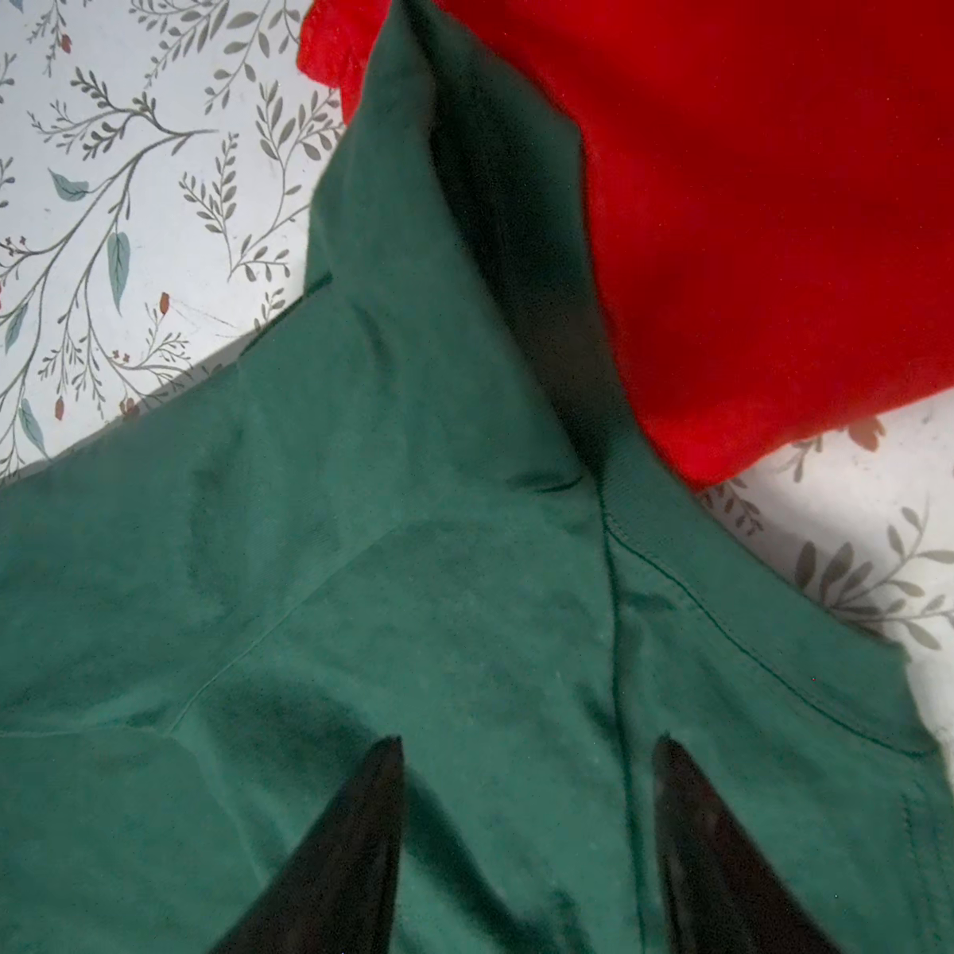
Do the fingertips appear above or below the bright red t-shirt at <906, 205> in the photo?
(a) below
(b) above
a
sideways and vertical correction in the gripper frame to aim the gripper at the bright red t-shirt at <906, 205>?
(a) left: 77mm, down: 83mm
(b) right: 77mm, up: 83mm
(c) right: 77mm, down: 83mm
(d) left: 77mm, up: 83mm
b
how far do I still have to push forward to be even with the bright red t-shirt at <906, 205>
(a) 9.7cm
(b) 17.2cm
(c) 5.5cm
c
